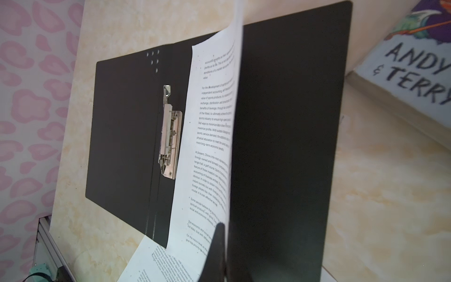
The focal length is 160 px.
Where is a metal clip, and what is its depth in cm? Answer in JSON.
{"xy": [171, 129], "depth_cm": 24.5}
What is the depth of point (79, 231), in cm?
40.1
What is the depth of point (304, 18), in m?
0.166
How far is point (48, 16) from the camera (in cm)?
44.1
